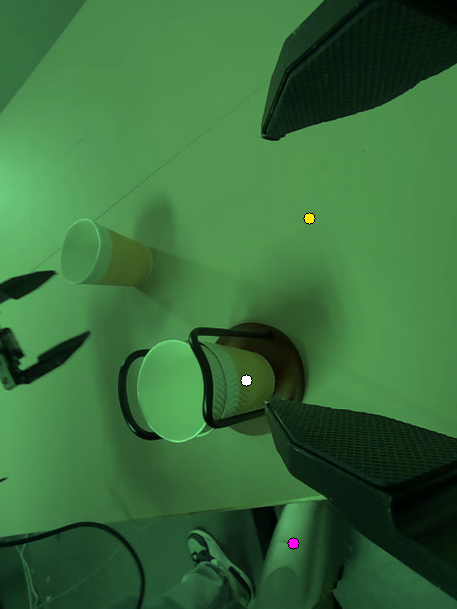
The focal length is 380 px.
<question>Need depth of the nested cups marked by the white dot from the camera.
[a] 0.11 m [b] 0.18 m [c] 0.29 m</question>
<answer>c</answer>
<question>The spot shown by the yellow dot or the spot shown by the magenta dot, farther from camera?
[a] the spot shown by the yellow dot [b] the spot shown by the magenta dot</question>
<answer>b</answer>
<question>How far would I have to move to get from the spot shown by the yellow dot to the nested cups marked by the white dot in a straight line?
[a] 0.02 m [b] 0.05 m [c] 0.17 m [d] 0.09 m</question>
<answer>c</answer>
